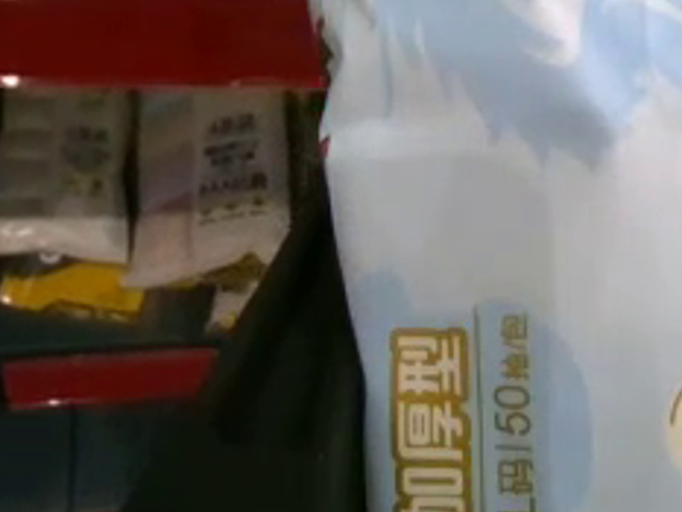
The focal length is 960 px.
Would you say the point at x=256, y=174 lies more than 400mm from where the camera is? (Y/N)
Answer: Y
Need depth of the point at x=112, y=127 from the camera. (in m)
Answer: 0.785m
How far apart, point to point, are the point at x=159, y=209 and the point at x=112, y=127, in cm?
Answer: 9.2cm
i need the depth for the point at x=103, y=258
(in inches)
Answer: 29.1in
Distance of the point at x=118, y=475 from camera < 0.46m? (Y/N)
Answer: N
